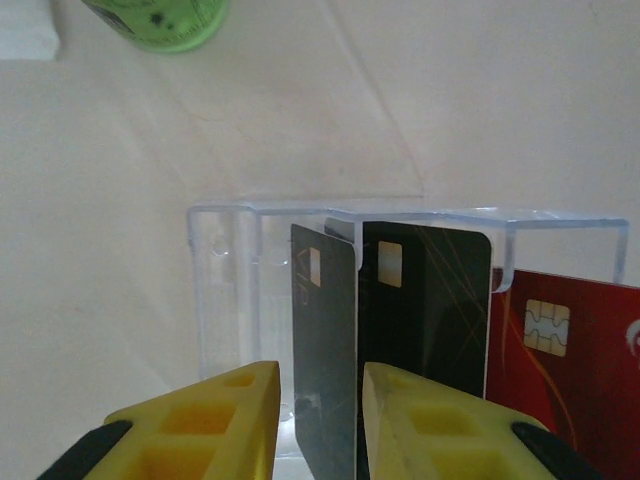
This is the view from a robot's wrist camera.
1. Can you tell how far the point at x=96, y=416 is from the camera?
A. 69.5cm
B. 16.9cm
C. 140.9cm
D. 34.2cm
B
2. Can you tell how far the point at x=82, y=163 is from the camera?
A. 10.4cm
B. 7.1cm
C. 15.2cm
C
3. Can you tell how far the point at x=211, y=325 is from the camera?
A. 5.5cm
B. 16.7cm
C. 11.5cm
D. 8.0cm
B
